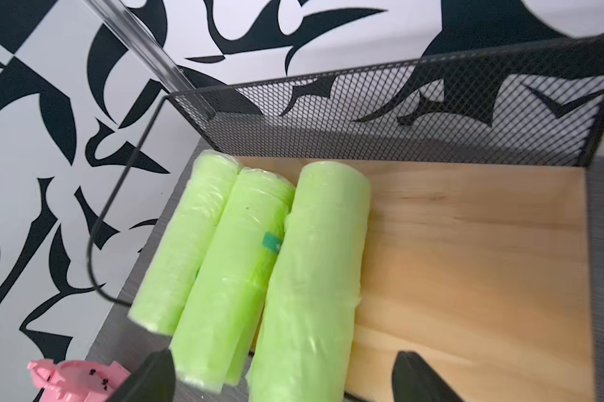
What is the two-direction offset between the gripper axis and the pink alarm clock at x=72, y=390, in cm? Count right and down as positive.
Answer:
[-24.9, 27.1]
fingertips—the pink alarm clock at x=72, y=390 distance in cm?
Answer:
40.3
